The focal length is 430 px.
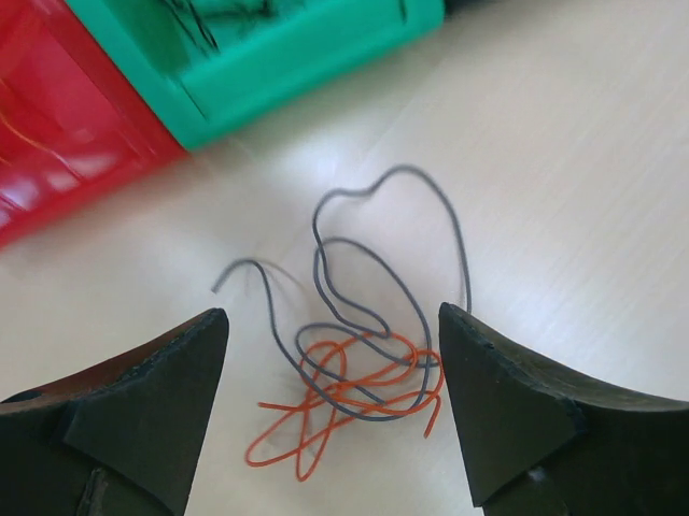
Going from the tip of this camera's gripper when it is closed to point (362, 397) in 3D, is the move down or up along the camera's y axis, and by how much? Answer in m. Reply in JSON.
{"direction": "down", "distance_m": 0.046}

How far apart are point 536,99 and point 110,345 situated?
24.1cm

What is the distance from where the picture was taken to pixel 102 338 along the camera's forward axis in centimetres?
21.7

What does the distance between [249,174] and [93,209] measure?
0.279ft

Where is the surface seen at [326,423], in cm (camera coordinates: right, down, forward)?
(-1.0, 7.8, 20.4)

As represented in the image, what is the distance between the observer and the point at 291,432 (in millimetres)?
206

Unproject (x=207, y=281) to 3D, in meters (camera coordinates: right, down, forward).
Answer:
(-0.069, 0.010, 0.211)

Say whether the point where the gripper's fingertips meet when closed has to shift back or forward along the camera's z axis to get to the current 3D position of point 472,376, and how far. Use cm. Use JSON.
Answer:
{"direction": "back", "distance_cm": 3.9}

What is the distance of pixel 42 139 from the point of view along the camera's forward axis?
21.3cm

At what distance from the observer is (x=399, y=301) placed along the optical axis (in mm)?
201

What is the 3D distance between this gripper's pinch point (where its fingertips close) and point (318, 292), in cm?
5.7

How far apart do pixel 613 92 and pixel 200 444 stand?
0.724 feet

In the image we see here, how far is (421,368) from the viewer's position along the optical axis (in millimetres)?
200

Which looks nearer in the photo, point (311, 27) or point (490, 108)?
point (311, 27)

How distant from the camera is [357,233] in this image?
204 millimetres

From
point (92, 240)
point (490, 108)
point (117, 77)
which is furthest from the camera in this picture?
point (92, 240)

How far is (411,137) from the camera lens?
20.2 centimetres

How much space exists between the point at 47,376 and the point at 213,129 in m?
0.16

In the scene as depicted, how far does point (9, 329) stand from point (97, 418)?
0.20 m

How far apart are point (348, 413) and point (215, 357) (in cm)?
9.0

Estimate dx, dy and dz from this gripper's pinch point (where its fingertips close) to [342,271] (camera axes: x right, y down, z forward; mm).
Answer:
(3, -14, 55)

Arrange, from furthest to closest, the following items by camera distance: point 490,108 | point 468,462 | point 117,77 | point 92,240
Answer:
point 92,240 → point 490,108 → point 117,77 → point 468,462

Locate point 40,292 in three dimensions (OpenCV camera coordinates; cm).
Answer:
(-16.1, 1.7, 22.1)

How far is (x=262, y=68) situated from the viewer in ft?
0.56

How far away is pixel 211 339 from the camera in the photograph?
13.0cm

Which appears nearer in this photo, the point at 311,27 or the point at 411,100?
the point at 311,27
